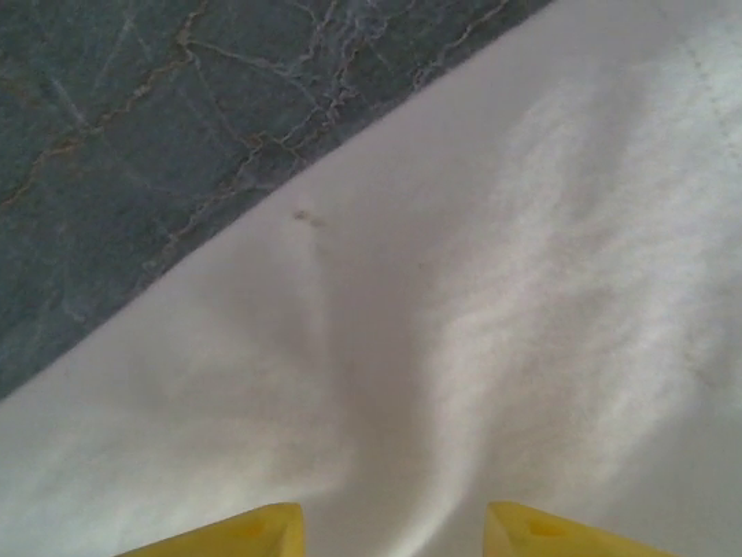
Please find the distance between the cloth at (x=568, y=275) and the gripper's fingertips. 2.3 inches
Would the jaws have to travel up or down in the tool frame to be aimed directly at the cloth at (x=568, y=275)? up
